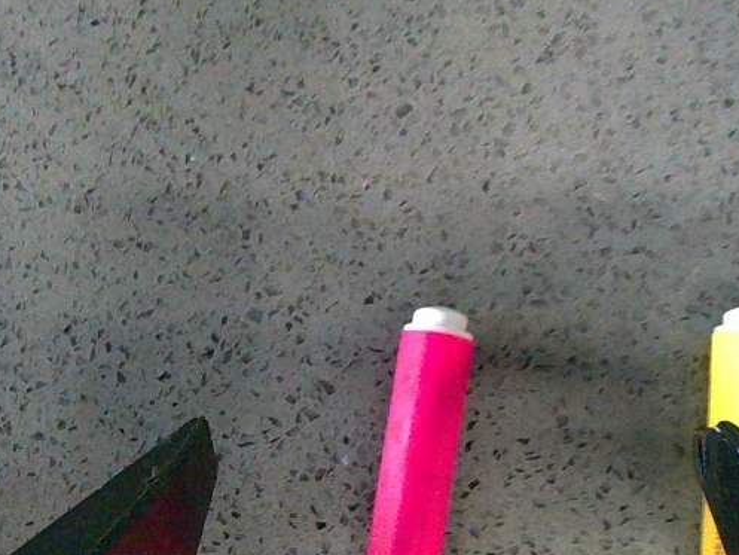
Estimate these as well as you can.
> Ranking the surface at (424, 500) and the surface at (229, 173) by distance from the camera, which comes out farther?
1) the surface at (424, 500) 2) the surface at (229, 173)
2
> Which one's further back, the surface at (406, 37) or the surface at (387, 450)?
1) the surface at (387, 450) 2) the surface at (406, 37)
2
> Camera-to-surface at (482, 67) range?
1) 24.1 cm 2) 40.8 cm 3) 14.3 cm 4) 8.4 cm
3
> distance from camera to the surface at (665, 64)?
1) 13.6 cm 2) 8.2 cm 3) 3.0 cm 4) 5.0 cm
1
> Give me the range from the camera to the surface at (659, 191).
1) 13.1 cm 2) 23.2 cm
1
